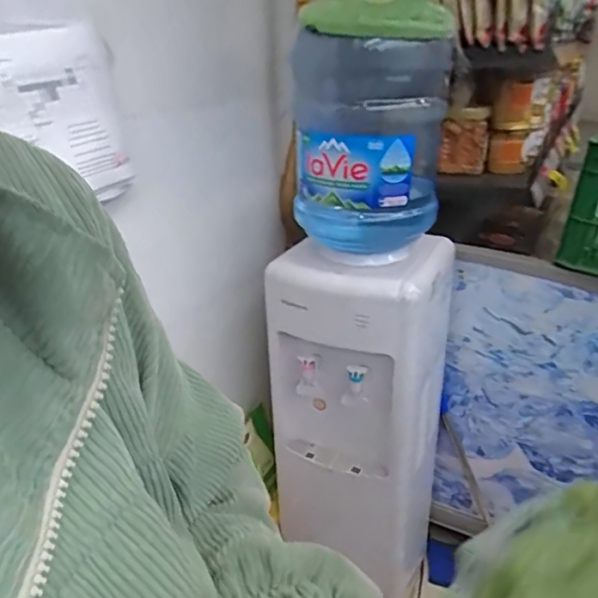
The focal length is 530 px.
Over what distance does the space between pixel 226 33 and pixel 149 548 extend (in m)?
1.429

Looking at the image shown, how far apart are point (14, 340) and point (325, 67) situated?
870 millimetres

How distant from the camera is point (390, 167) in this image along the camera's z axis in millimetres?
890

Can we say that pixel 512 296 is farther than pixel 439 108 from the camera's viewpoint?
Yes

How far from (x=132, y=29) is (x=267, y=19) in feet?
1.480

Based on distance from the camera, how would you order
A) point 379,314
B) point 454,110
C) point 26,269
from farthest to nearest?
1. point 454,110
2. point 379,314
3. point 26,269

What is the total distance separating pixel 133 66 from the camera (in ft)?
4.950

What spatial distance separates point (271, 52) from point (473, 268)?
0.725 metres

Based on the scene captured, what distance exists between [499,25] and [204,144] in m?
0.886

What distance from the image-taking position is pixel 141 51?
149.0 centimetres

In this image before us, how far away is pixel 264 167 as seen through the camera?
1.420 meters

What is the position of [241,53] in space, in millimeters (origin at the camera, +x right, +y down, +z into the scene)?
(-148, -635, 1362)

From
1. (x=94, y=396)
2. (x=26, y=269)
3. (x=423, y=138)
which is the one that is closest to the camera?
(x=26, y=269)

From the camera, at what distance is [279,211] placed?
1.425 metres

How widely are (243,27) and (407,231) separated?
75.5 centimetres

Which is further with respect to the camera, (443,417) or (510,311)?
(443,417)

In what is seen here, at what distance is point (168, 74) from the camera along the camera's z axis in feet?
4.865

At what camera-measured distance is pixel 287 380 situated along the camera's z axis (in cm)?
109.8

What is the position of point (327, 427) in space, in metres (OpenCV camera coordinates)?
(0.060, 0.266, 1.090)

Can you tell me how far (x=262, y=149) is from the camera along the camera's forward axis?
140.8 cm

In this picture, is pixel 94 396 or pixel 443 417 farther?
pixel 443 417

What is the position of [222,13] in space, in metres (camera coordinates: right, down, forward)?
(-0.197, -0.733, 1.351)

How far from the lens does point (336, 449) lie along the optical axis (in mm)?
1099
